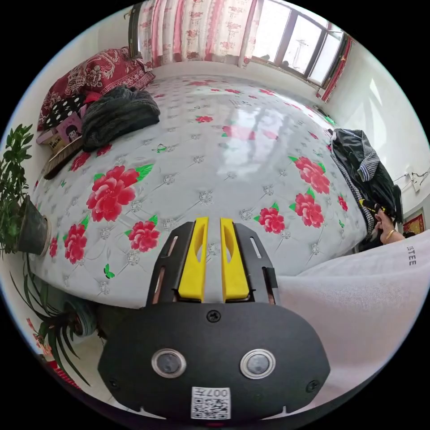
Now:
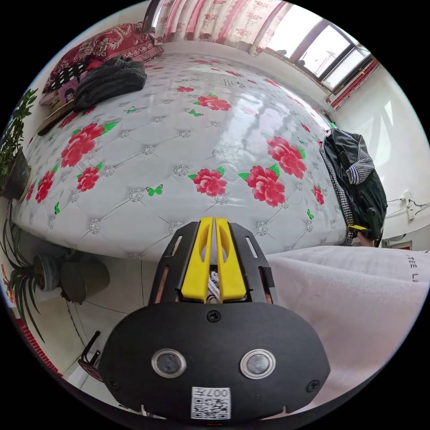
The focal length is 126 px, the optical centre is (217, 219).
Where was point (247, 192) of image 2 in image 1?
[299, 221]
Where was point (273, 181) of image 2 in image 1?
[312, 204]
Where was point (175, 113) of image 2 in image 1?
[212, 150]
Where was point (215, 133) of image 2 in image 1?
[257, 168]
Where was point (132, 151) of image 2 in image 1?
[190, 200]
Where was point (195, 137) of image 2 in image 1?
[243, 176]
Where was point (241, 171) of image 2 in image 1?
[290, 203]
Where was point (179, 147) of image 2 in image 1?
[235, 189]
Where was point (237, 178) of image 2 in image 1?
[289, 211]
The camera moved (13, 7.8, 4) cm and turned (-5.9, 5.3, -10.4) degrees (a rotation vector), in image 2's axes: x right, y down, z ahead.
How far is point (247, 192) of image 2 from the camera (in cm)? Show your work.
In image 1: (299, 221)
Lens distortion: too large to triangulate
Depth ≈ 29.5 cm
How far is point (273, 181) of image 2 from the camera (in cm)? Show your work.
In image 1: (312, 204)
Lens distortion: too large to triangulate
Depth ≈ 33.0 cm
